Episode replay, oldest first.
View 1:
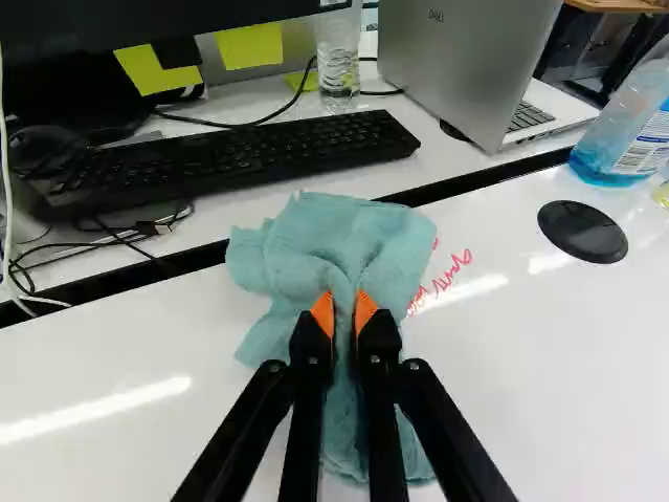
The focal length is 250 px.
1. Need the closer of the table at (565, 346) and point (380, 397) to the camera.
point (380, 397)
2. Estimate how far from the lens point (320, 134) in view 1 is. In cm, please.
33.9 centimetres
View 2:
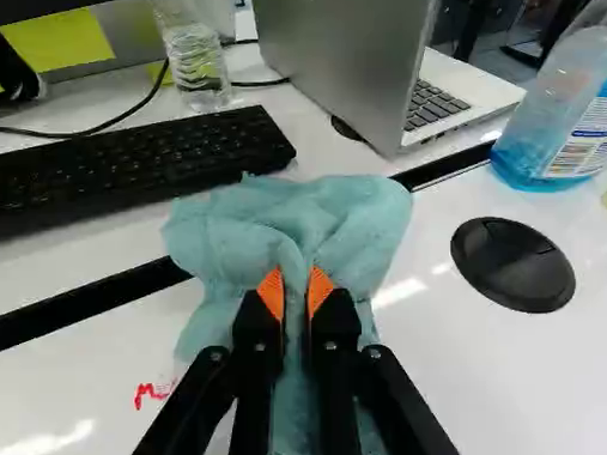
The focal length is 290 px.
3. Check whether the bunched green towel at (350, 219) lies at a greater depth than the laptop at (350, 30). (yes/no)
no
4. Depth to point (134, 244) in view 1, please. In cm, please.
26.9 centimetres
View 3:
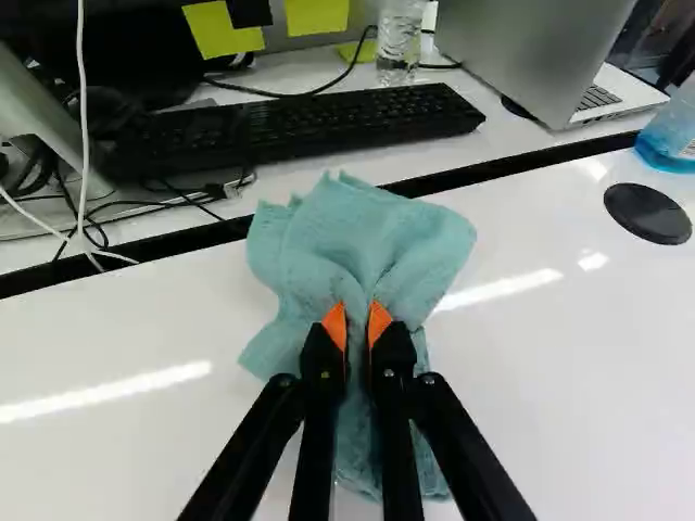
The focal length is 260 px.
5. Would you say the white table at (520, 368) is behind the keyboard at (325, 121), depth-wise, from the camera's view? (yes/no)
no
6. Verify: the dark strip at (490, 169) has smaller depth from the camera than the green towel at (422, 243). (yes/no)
no
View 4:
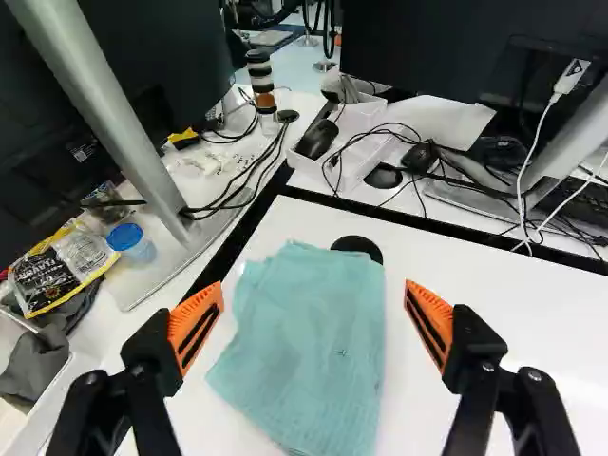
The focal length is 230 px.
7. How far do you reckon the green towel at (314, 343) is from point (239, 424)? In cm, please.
11.2 centimetres
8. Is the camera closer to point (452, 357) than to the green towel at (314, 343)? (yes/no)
yes
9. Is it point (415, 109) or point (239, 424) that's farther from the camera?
point (415, 109)
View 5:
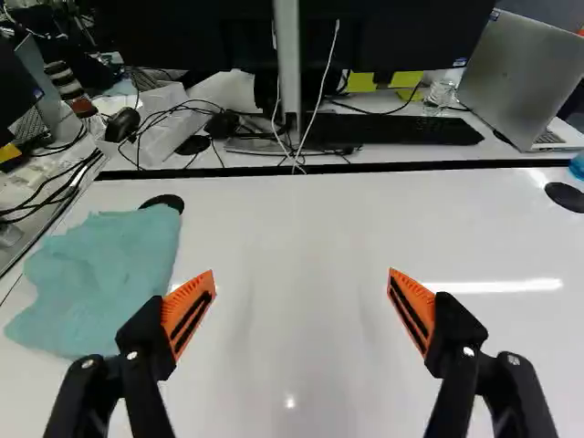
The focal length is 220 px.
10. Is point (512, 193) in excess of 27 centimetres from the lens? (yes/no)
yes
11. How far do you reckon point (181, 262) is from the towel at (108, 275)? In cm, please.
9.8 centimetres
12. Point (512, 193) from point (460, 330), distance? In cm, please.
50.0 centimetres
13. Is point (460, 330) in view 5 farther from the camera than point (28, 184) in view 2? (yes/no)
no
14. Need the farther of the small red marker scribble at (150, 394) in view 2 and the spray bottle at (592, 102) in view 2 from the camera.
the spray bottle
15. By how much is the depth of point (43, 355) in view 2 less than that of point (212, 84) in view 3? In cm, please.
23.9 centimetres
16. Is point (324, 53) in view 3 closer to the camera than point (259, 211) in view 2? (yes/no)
no
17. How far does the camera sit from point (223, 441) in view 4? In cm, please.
22.9 centimetres
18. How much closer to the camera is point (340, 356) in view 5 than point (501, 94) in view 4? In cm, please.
10.4 centimetres
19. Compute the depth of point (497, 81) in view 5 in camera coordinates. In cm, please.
53.7 centimetres
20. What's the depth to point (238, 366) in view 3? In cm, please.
19.5 centimetres
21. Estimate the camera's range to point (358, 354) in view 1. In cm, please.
12.8 centimetres
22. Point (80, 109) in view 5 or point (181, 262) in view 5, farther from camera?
point (80, 109) in view 5
